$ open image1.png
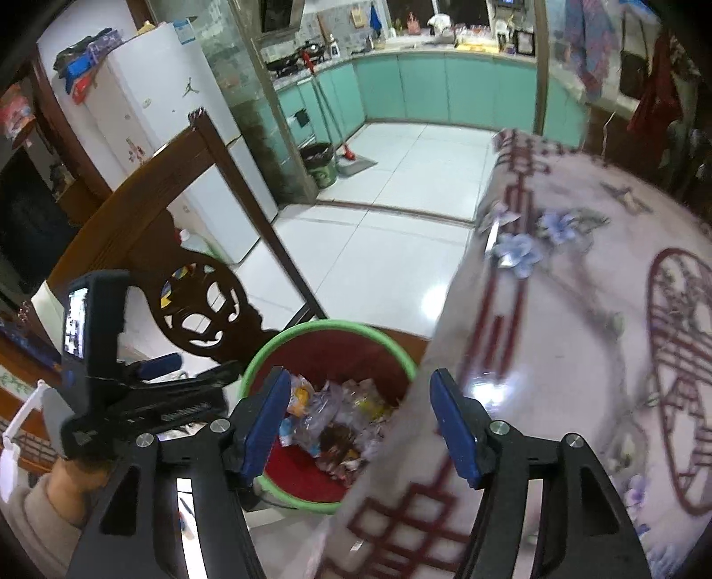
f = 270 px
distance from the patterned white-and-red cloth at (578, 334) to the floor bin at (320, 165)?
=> 176.0 cm
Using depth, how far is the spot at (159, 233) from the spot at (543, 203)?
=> 56.1 cm
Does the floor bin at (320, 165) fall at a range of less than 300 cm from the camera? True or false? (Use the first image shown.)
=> True
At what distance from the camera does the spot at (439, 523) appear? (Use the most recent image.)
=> 15.3 cm
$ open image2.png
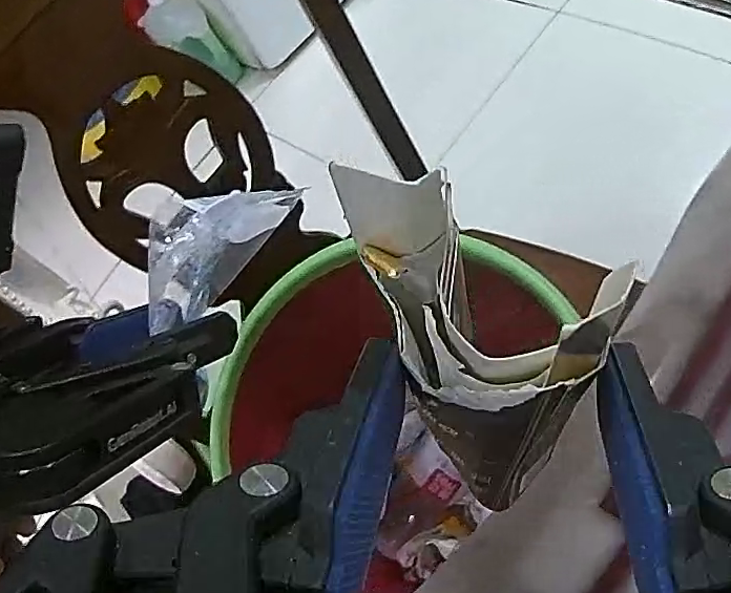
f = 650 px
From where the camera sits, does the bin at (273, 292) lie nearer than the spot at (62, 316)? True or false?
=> True
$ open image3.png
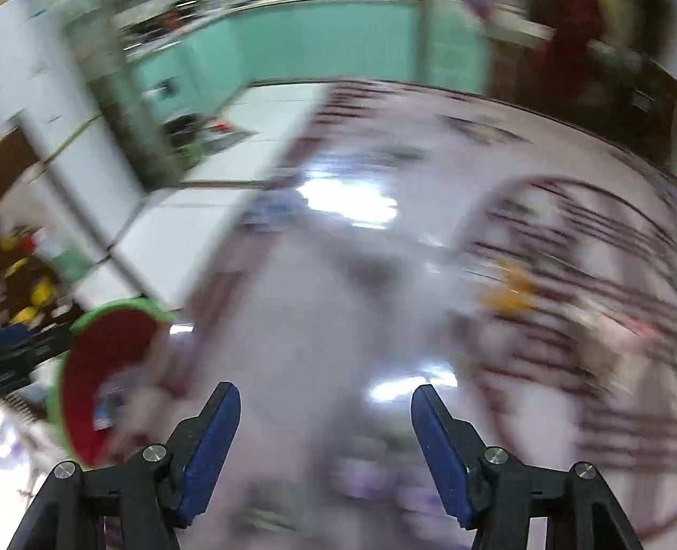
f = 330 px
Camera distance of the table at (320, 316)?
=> 26.0 cm
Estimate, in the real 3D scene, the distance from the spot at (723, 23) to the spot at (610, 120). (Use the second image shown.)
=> 37.7 cm
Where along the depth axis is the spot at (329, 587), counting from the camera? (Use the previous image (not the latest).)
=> 7.2 cm
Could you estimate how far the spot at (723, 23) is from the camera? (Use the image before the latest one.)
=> 115.9 cm
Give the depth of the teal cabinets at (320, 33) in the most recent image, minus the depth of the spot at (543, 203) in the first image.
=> 167.4 cm
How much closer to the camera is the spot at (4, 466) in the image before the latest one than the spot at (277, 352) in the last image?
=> 9.6 cm
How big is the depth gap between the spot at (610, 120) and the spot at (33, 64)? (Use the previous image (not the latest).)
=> 77.6 cm
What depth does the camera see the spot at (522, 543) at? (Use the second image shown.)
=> 23.4 cm
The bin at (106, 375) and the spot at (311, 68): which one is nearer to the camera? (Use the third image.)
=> The bin at (106, 375)
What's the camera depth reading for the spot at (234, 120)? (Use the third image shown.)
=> 205.9 cm
